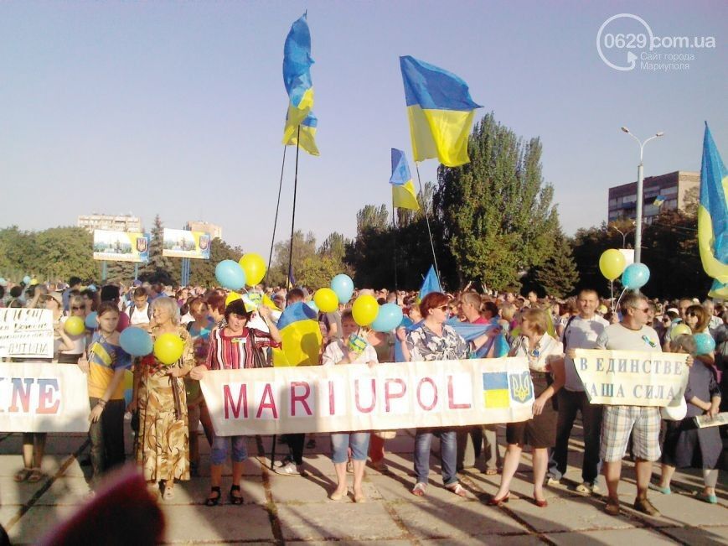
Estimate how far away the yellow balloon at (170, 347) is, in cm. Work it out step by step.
Opposite edges: (168, 332), (168, 365)
Real size ≈ 26.3 cm
Size in pixels = 365 − 332 = 33 px
Focal length ≈ 620 px
Depth = focal length × real size / size in pixels = 620 × 26.3 / 33 = 494.1 cm
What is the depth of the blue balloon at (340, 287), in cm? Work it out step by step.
Opposite edges: (342, 273), (342, 304)
Real size ≈ 36.8 cm
Size in pixels = 304 − 273 = 31 px
Depth = focal length × real size / size in pixels = 620 × 36.8 / 31 = 736.0 cm
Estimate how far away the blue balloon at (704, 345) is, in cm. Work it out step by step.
Opposite edges: (704, 332), (704, 355)
Real size ≈ 21.3 cm
Size in pixels = 355 − 332 = 23 px
Depth = focal length × real size / size in pixels = 620 × 21.3 / 23 = 574.2 cm
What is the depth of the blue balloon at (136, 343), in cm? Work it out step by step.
Opposite edges: (118, 341), (153, 341)
Real size ≈ 28.2 cm
Size in pixels = 153 − 118 = 35 px
Depth = focal length × real size / size in pixels = 620 × 28.2 / 35 = 499.5 cm
